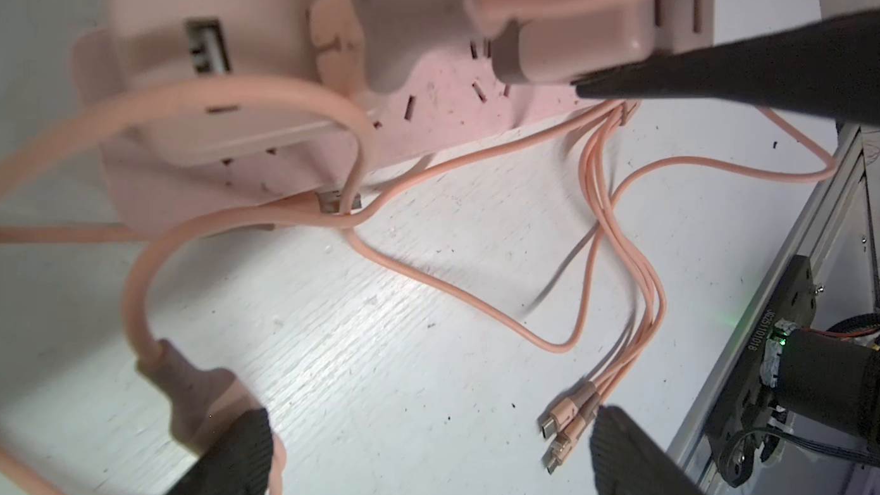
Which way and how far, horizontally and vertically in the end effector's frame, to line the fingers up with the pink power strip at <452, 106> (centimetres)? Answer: 0.6 centimetres right, 4.7 centimetres up
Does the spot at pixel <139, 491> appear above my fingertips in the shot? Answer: no
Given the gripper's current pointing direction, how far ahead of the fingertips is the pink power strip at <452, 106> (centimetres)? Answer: 7.5 centimetres
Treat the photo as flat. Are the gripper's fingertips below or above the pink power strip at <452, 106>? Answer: below
